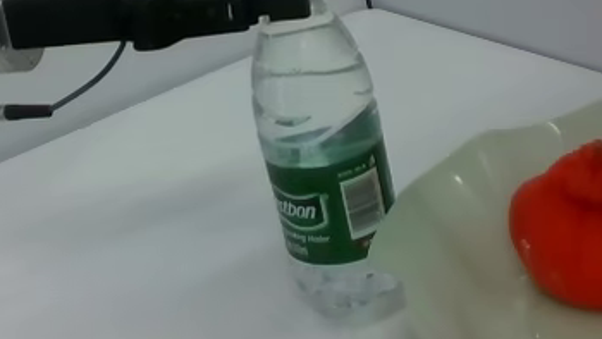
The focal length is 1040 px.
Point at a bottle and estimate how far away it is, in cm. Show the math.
Position in the image: (315, 109)
Edges: (262, 146), (380, 120)
Span in the image = sqrt((380 - 262)^2 + (146 - 120)^2) = 121 px
Actual span ≈ 5.8 cm
Depth = focal length * actual span / span in the image = 1040 * 5.8 / 121 = 49.9 cm
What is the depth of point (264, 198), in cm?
68.6
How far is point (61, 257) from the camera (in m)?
0.687
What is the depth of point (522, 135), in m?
0.548
